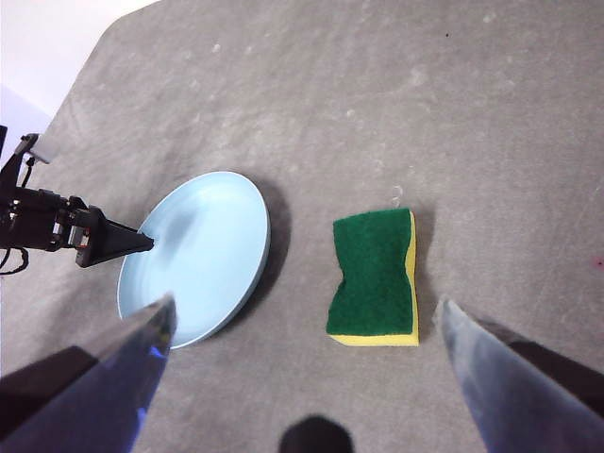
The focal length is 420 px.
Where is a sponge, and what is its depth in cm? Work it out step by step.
Location: (374, 306)
Edges: (370, 212), (372, 344)
Size in pixels = √((372 − 370)² + (344 − 212)²) = 132 px
Actual size ≈ 10.2 cm
Depth = focal length × actual size / size in pixels = 420 × 10.2 / 132 = 32.5 cm
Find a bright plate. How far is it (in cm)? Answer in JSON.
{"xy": [209, 228], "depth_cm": 48.1}
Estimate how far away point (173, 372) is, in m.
0.420
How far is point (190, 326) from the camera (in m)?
0.429
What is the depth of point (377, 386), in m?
0.316
